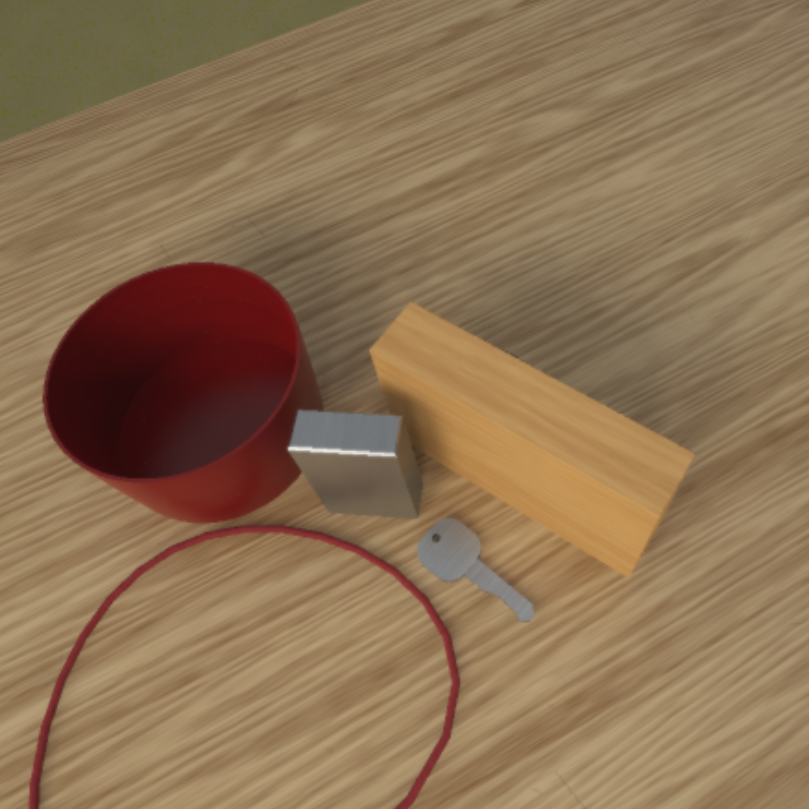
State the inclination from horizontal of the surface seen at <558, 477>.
90 deg
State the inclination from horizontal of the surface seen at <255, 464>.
86 deg
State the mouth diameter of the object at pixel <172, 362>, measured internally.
103 mm
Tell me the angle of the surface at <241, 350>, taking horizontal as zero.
0 deg
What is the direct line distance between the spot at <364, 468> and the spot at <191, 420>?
121 mm
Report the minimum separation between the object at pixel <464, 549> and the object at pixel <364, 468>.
8 mm
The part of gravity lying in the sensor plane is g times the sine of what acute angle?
29 deg
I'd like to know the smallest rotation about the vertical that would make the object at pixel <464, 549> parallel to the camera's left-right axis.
43 deg
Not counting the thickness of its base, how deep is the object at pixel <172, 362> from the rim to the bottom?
55 mm
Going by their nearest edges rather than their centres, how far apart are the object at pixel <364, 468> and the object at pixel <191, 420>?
12 mm
